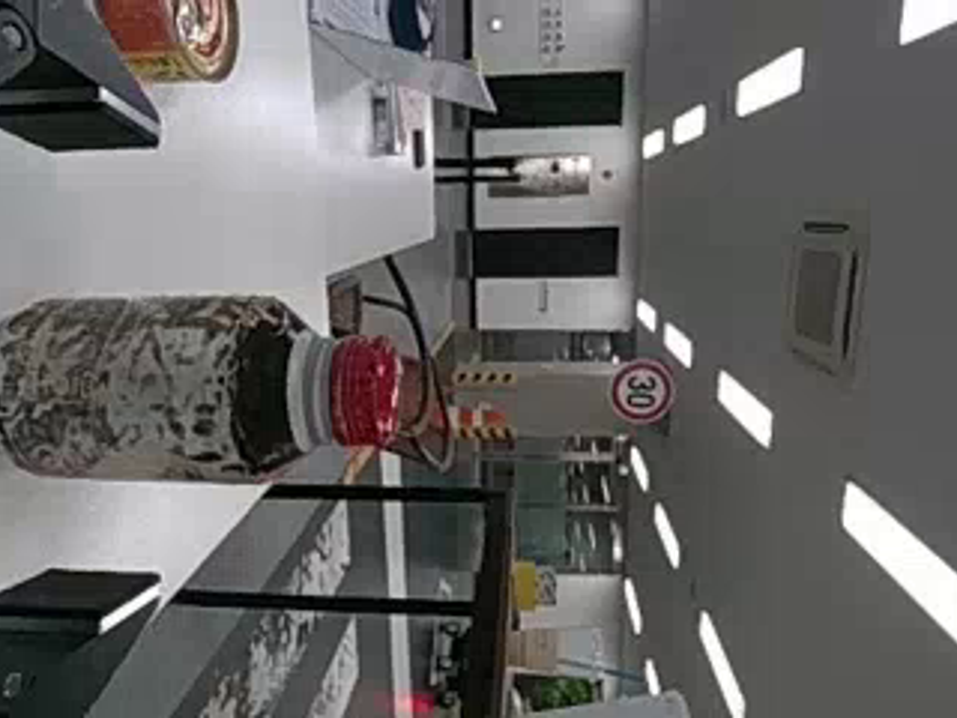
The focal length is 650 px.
### Next: overall length of the red cap at (x=366, y=390). Report lengths in centimetres. Just the number.
3.7

### How far away does the red cap at (x=366, y=390) sit from the point where this was shot, in centimetres? Just the number.
21.6

### What's the minimum gripper opening that fits around the red cap at (x=366, y=390), in centimetres? Just the number.
2.3

